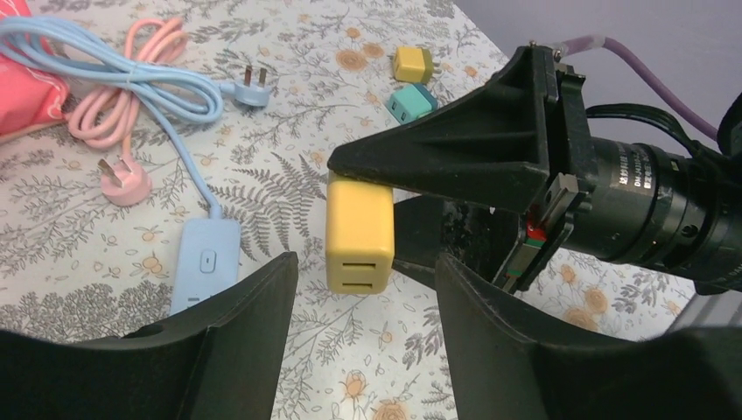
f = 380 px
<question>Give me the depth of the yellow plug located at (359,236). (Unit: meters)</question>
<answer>Maybe 0.140m.</answer>
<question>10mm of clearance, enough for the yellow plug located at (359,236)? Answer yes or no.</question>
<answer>No</answer>
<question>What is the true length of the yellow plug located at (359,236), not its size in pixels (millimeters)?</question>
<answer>47mm.</answer>
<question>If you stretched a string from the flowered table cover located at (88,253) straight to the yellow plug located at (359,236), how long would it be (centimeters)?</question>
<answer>It comes to 27.2cm.</answer>
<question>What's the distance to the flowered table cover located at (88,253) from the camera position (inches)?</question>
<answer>About 11.7in from the camera.</answer>
